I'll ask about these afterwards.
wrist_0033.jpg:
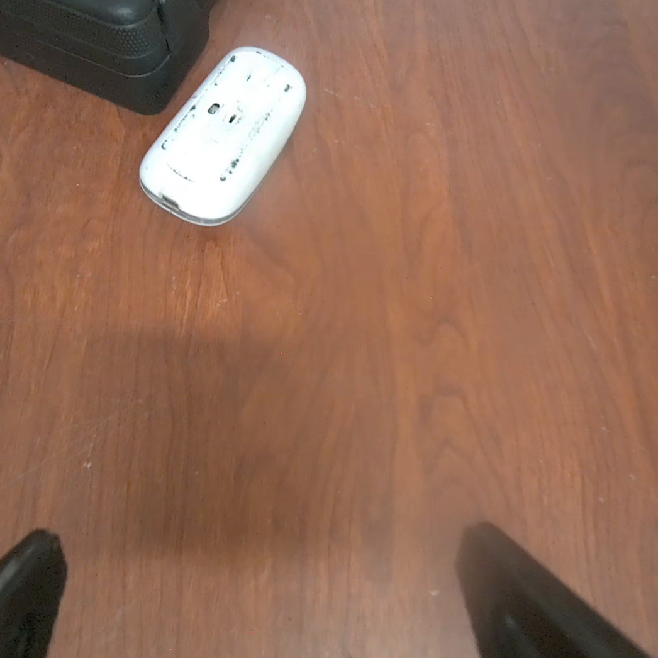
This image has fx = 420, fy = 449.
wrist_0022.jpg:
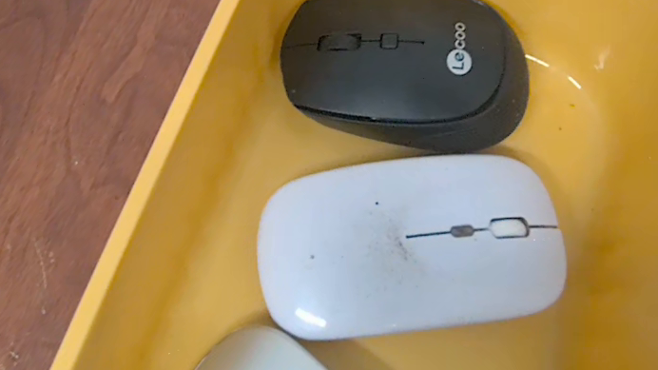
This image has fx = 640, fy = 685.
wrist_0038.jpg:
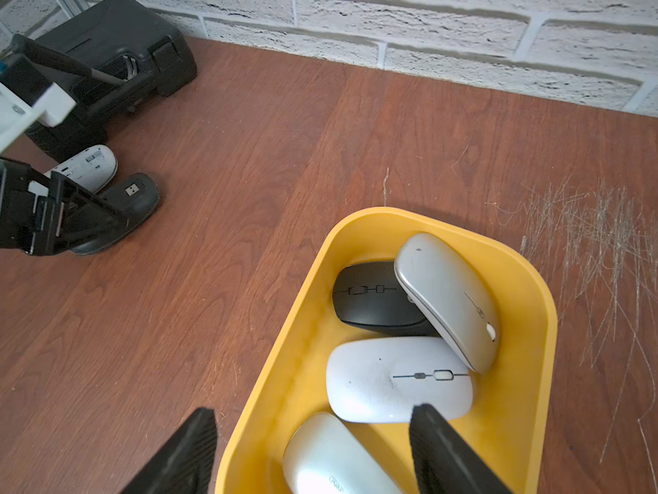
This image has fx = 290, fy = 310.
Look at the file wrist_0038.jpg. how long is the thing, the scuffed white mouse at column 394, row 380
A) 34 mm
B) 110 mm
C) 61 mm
B)

